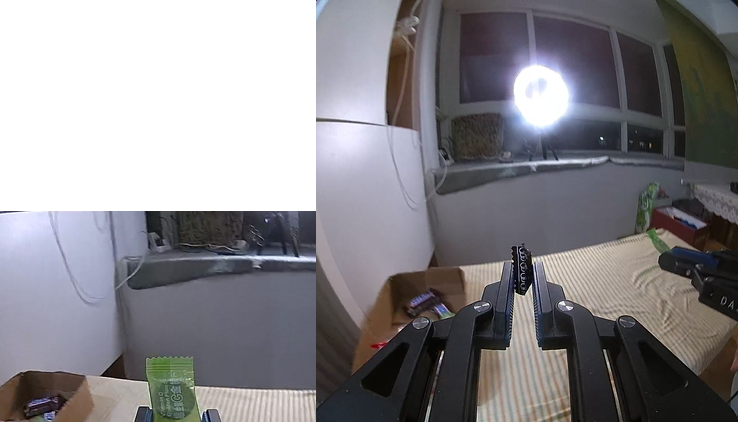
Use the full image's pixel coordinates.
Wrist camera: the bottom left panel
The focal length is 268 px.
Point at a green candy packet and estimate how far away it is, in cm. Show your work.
Position in the image: (173, 402)
Opposite edges: (150, 403), (196, 399)
Span in the image = √((196 - 150)² + (403 - 399)²) = 46 px
Real span ≈ 2.2 cm
Distance from the camera = focal length · real span / span in the image = 268 · 2.2 / 46 = 12.8 cm
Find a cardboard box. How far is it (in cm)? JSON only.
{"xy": [76, 408], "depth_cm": 38.3}
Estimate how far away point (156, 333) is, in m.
0.93
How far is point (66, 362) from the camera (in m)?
0.66
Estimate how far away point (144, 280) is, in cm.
85.8
